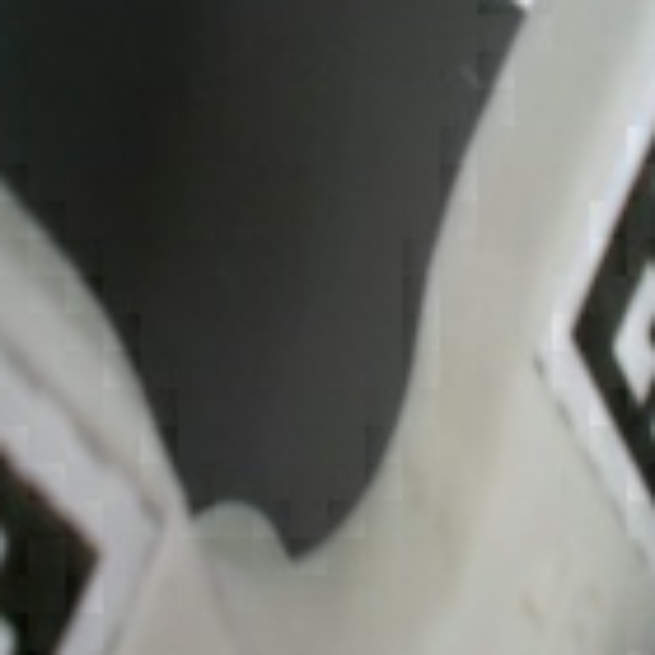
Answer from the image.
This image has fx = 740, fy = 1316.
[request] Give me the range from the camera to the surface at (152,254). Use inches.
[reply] Depth: 5.6 inches.
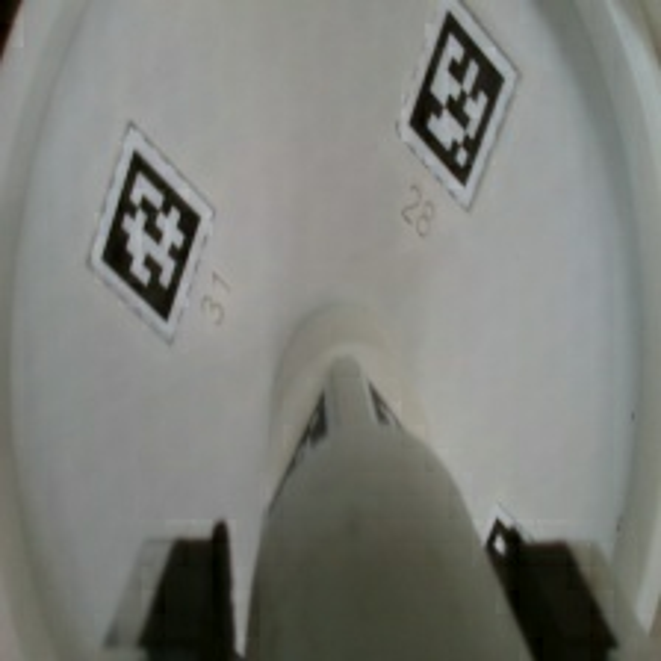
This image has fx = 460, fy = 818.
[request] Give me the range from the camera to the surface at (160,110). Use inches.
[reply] Depth: 4.8 inches.
